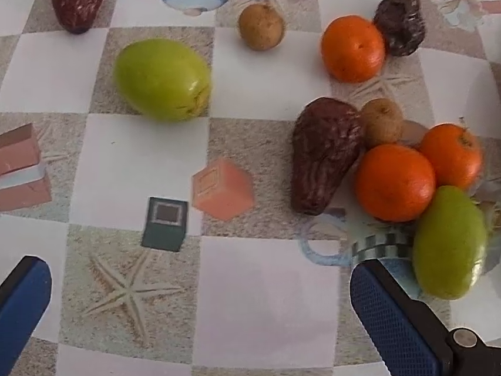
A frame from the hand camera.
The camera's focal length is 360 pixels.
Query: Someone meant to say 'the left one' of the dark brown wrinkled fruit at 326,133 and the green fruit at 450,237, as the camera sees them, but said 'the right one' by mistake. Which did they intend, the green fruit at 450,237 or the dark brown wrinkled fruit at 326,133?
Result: the dark brown wrinkled fruit
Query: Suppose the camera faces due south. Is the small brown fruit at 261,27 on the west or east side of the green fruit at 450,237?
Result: east
